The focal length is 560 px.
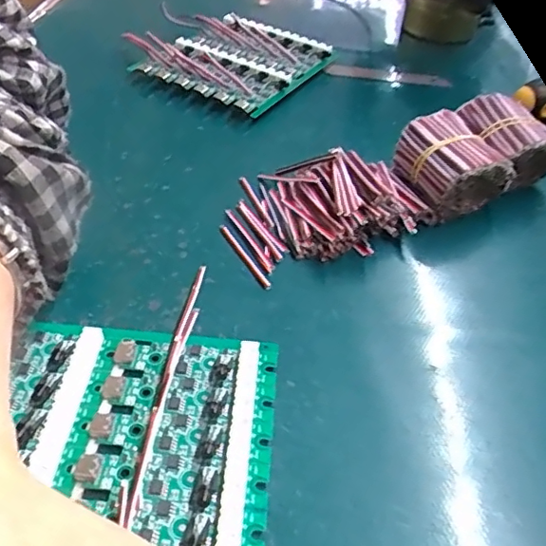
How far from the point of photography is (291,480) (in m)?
0.190

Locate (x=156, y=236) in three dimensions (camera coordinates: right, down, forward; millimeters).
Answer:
(-57, -18, 273)

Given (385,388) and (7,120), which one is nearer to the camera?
(7,120)

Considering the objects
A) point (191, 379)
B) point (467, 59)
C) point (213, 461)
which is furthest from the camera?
point (467, 59)

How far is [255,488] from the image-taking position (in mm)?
186

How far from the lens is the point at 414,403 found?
0.214 metres

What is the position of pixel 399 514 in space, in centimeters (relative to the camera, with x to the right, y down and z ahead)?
(4.2, 8.0, 18.5)

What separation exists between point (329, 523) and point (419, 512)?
0.099 feet

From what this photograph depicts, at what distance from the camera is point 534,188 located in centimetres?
31.5

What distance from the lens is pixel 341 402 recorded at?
213 millimetres

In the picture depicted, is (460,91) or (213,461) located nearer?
(213,461)

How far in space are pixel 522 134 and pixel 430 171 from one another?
0.168ft

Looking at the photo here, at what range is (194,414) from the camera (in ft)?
0.667

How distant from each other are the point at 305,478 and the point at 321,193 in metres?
0.143

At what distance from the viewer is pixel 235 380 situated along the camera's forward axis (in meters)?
0.212

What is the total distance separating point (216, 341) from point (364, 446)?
0.232 feet

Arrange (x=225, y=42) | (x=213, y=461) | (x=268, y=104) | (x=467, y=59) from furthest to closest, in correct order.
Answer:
(x=467, y=59)
(x=225, y=42)
(x=268, y=104)
(x=213, y=461)

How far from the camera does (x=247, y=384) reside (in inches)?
8.20

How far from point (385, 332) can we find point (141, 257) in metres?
0.118

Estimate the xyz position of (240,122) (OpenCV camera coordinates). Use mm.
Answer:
(-21, -97, 360)

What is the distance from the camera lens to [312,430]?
20.4cm

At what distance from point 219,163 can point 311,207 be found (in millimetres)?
76

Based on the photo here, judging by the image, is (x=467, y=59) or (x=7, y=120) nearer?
(x=7, y=120)
